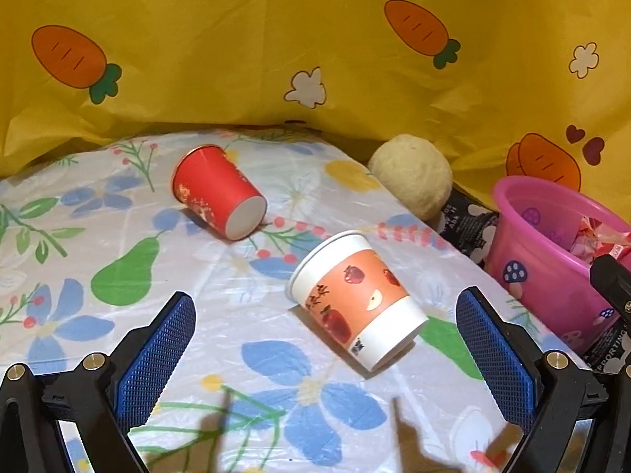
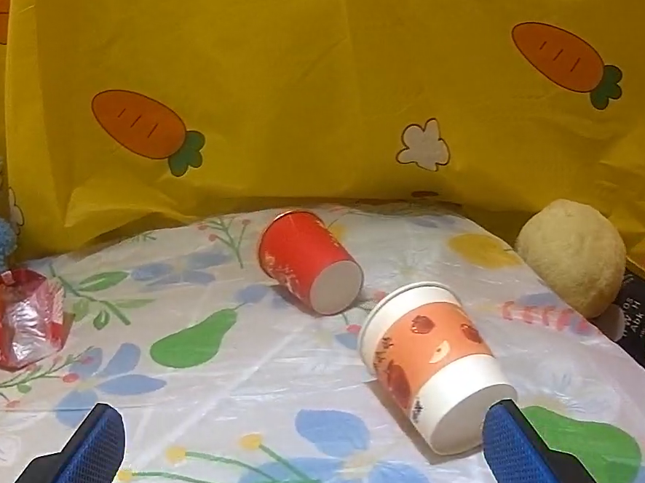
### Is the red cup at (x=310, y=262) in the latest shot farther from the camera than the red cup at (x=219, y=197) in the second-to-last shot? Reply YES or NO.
YES.

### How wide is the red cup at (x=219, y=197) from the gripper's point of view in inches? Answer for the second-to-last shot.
2.3

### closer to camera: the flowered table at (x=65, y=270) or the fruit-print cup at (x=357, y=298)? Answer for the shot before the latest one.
fruit-print cup

